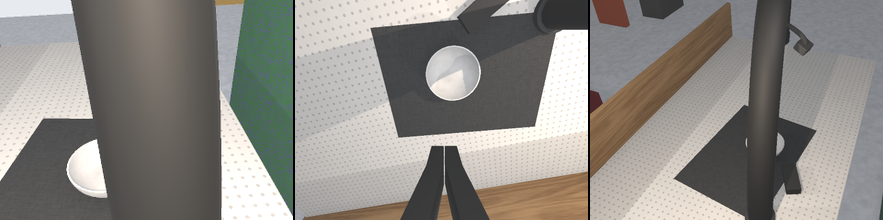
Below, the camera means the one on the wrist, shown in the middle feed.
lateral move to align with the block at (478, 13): Right: 7.8 centimetres
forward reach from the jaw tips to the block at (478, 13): 31.0 centimetres
